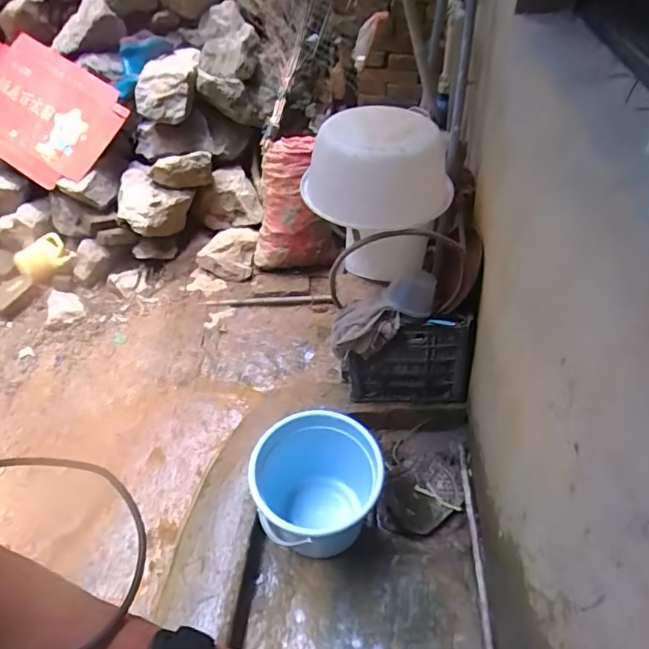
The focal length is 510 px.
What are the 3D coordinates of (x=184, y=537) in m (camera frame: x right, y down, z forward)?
(-0.351, 0.535, 1.286)

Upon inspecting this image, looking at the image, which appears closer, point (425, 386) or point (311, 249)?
point (425, 386)

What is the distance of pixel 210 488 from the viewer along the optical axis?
144.5 cm

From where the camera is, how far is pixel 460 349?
1.431 m

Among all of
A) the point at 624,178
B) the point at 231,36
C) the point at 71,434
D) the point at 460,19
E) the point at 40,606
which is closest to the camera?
the point at 40,606

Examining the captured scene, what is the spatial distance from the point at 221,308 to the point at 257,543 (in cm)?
102.4

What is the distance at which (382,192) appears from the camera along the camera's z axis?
1.244 meters

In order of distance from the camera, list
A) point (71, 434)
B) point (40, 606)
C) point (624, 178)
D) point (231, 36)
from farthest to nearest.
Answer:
1. point (231, 36)
2. point (71, 434)
3. point (624, 178)
4. point (40, 606)

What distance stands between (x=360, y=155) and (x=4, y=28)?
1.952 meters

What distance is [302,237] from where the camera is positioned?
7.050ft

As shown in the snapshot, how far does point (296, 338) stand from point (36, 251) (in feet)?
3.870

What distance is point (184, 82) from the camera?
200.9 cm

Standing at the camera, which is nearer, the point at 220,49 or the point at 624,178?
the point at 624,178

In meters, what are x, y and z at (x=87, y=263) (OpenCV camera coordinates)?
(-1.014, -0.260, 2.194)

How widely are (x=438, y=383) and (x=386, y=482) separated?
33.1 centimetres

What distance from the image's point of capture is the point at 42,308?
6.881 ft

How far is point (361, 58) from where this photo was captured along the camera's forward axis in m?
1.634

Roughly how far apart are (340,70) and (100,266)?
50.07 inches

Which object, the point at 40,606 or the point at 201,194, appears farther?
the point at 201,194

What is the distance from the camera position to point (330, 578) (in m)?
1.280

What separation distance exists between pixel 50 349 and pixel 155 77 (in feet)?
3.702

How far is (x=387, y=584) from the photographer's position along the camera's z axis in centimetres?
124.3

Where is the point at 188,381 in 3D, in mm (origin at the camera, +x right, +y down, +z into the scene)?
(-479, 202, 1807)
